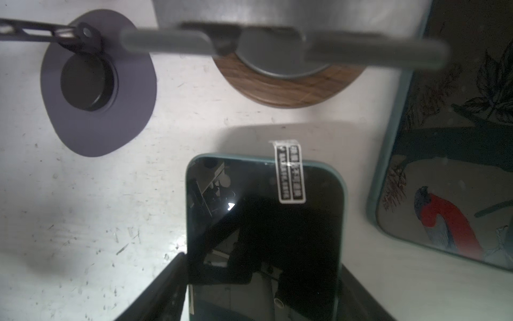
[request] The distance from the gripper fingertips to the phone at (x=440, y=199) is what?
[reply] 91 mm
